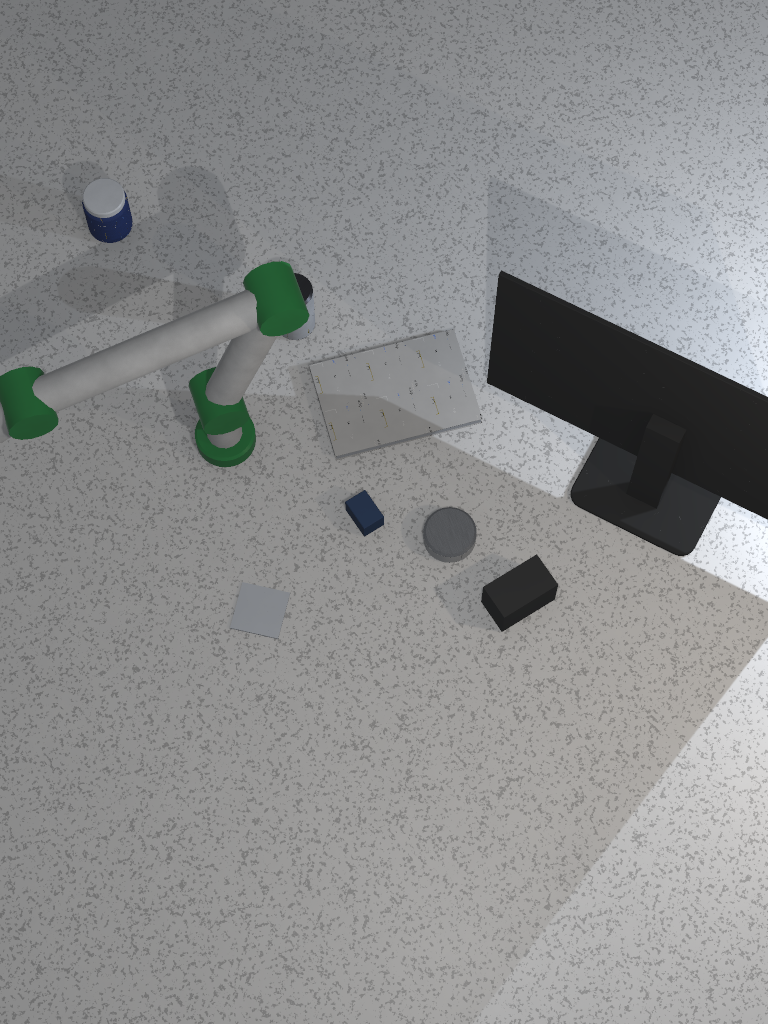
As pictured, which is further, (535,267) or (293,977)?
(535,267)

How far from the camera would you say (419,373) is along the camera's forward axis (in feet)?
10.998

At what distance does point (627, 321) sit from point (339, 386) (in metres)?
0.499

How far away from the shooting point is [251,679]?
3180 mm

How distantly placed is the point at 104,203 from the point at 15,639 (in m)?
0.743

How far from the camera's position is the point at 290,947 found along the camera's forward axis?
9.943 feet

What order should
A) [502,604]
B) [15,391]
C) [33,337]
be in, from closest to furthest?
[15,391]
[502,604]
[33,337]

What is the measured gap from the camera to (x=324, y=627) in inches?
126.42

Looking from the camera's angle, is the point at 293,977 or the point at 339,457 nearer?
the point at 293,977

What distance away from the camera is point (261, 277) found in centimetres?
290.6

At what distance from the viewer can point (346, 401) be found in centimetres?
333.4

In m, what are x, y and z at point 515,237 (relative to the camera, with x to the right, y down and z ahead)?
(0.224, -0.468, 3.462)

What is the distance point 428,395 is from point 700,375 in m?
0.606

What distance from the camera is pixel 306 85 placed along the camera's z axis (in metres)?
3.571

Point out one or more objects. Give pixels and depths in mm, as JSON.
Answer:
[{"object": "jar", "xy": [107, 210], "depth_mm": 3368}, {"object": "monitor", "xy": [633, 416], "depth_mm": 3084}]

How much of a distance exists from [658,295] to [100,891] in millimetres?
1342

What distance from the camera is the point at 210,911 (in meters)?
3.050

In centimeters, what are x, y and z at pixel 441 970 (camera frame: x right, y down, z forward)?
(8.6, 68.2, 301.8)
